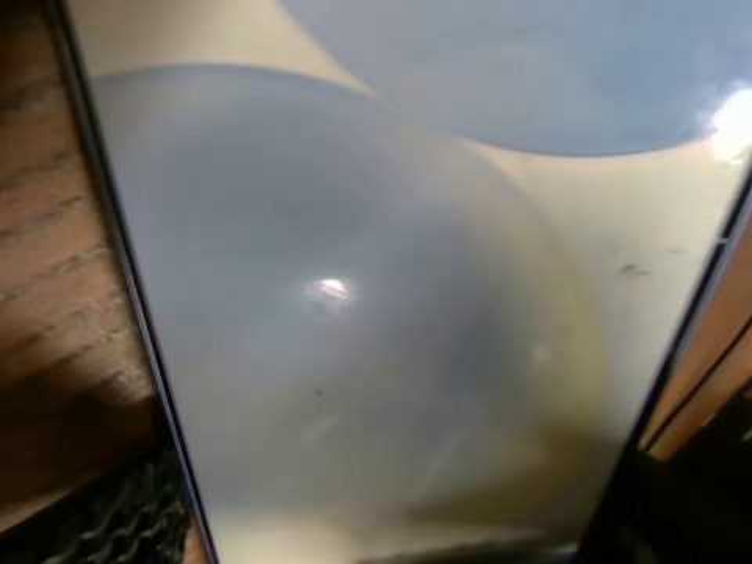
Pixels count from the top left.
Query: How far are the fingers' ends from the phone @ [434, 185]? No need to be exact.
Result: I estimate 5cm.
